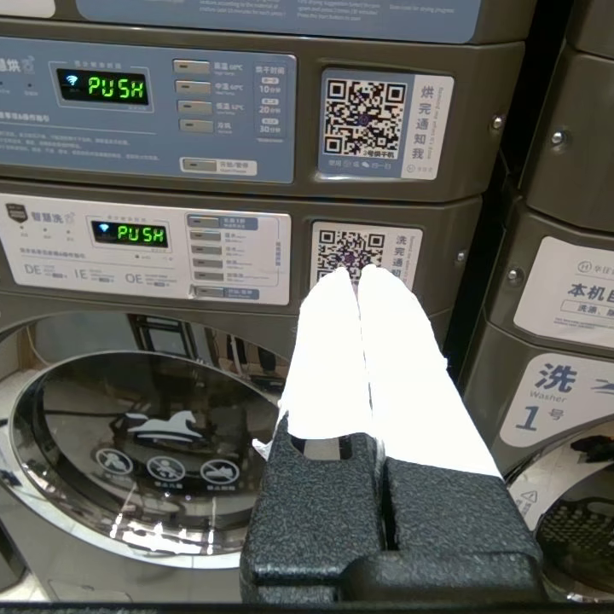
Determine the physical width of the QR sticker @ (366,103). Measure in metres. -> about 0.062 m
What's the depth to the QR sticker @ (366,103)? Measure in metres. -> about 0.432 m
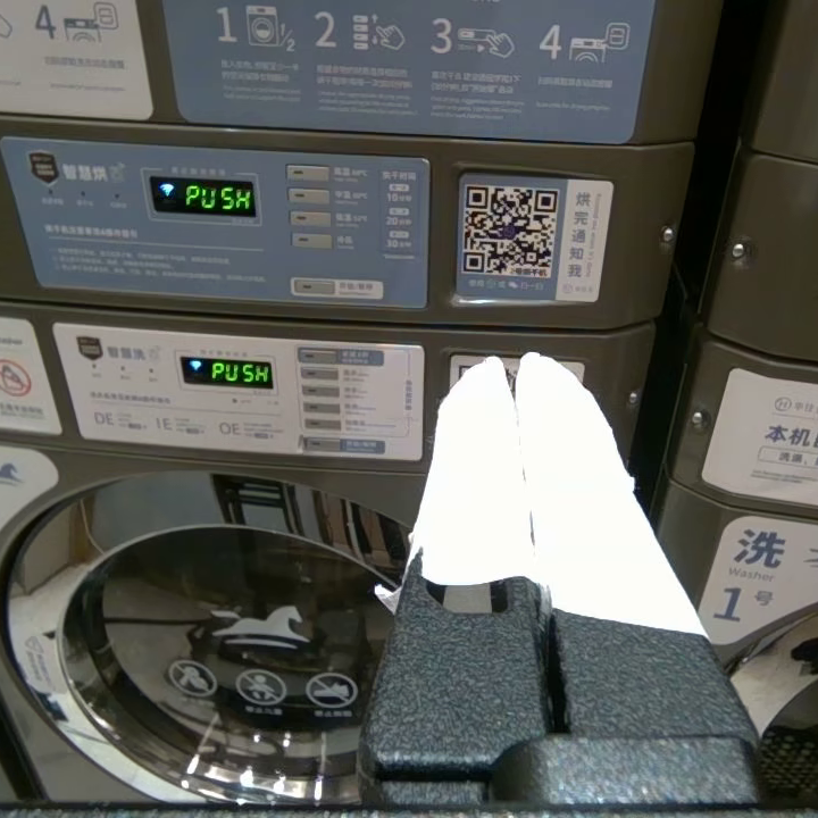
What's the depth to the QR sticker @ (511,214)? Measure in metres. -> about 0.492 m
